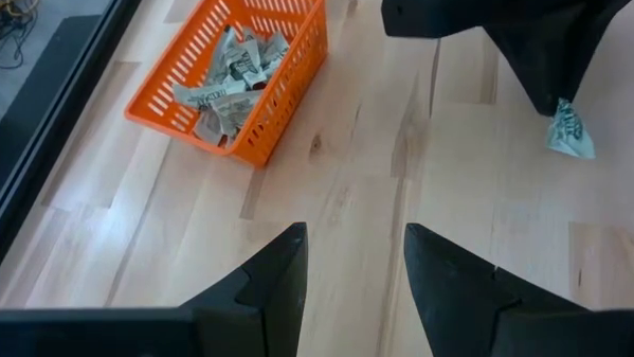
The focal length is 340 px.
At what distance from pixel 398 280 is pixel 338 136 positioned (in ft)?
0.380

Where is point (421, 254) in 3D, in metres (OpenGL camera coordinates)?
(0.027, -0.020, -0.089)

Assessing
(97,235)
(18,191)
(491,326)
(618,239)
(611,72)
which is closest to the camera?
(491,326)

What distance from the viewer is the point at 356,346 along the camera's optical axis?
8.13 inches

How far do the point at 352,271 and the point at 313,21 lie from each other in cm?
18.2

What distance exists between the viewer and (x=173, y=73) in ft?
0.935

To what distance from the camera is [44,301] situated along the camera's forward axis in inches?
11.38

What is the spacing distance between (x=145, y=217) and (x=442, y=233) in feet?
0.777

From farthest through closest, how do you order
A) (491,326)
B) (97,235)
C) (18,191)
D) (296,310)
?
(18,191) > (97,235) > (296,310) > (491,326)

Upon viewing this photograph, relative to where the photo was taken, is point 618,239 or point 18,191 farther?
point 18,191

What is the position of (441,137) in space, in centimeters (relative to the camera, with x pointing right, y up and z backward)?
(8.9, 2.9, -24.2)

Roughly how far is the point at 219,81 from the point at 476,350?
0.911 feet

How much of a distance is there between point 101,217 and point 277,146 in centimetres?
17.3

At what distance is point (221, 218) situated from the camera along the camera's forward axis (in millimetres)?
269

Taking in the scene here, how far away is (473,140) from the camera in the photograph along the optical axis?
234 mm

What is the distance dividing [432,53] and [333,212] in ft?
0.493

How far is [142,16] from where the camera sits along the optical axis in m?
0.408

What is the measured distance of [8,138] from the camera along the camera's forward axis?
1.799m

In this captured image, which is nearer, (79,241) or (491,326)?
(491,326)

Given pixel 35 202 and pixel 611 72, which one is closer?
pixel 611 72

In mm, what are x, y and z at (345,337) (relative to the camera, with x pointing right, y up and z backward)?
(18, -98, -210)

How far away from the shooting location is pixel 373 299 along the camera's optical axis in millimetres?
214

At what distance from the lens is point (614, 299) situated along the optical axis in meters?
0.178
